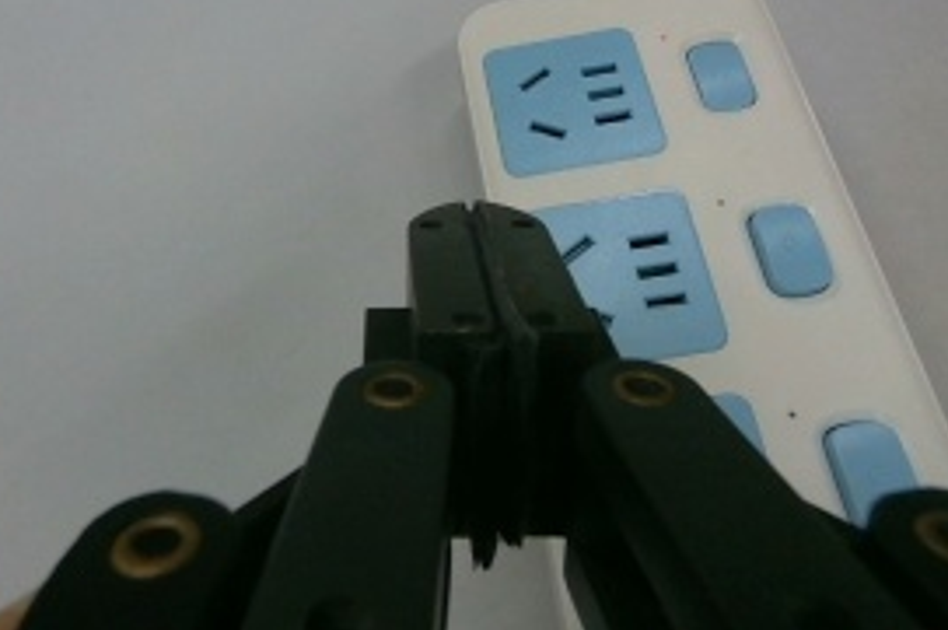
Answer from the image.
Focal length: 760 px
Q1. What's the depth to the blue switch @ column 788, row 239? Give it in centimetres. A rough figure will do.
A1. Depth: 14 cm.

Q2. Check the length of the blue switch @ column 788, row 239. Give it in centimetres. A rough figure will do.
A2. Approximately 2 cm.

